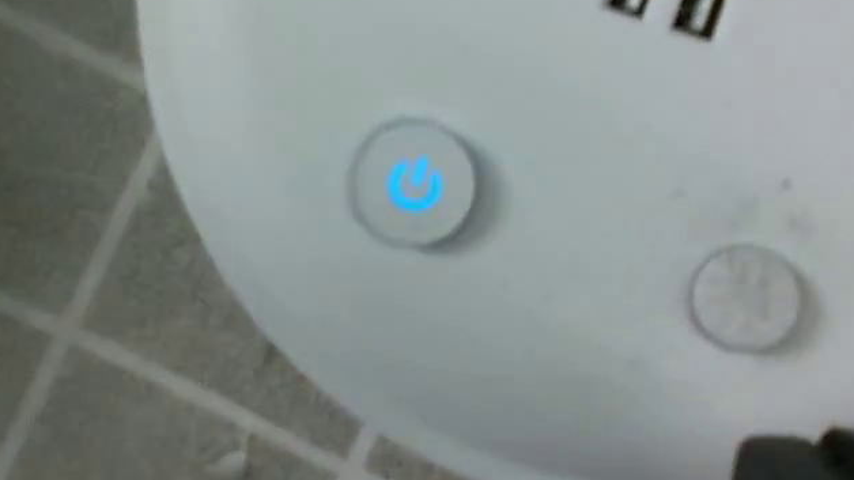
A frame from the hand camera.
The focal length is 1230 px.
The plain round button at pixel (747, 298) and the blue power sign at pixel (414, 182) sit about 4.2 cm from each other.
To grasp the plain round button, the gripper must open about 1.5 cm.
